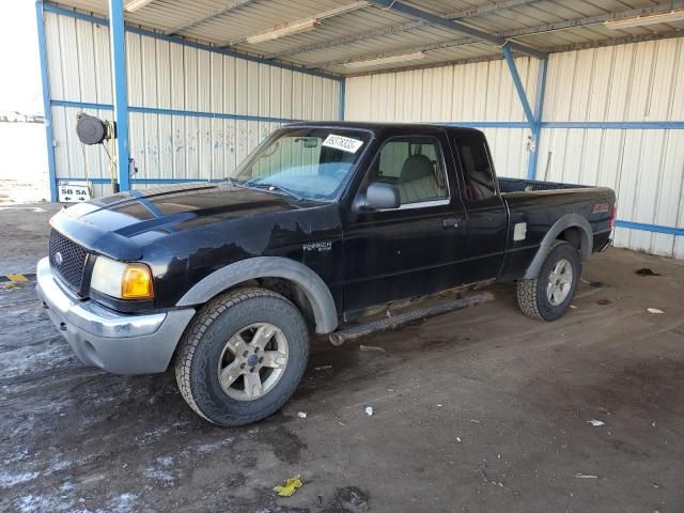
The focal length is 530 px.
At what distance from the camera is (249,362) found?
129 inches

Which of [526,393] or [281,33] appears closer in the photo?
[526,393]

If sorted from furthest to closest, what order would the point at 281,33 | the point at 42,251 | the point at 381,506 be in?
the point at 281,33, the point at 42,251, the point at 381,506

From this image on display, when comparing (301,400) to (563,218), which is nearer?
(301,400)

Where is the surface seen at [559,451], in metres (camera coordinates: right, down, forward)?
(1.32, 1.18, 3.21)

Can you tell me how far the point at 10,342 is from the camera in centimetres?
445

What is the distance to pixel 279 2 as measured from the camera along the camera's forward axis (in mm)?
9422

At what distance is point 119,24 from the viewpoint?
6793mm

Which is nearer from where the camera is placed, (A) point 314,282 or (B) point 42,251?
(A) point 314,282

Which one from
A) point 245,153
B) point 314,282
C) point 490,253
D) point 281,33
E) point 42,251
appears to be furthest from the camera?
point 245,153

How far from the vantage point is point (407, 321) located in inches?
165

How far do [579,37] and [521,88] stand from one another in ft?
4.56

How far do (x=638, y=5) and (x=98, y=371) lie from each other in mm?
8844

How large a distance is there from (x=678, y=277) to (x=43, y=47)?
43.0 ft

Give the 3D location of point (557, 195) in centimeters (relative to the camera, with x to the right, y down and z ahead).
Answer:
(215, -61, 527)

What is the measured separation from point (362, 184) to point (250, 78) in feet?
39.2

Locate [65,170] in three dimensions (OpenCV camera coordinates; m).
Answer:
(-6.47, -2.02, 12.41)

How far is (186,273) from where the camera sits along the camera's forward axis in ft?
9.60

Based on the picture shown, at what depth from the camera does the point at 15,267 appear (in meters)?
6.92

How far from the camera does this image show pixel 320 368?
4.28 metres

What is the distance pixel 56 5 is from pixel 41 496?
12060 millimetres

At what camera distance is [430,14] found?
29.9ft

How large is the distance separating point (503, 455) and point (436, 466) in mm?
441
